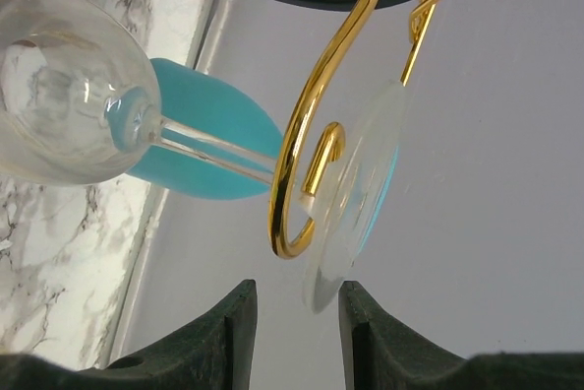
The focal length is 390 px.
sideways move needed to align with the marble? In centimetres, please.

Left by 22.3 centimeters.

How far does the camera sit from the marble? In centimetres, please.

36.2 centimeters.

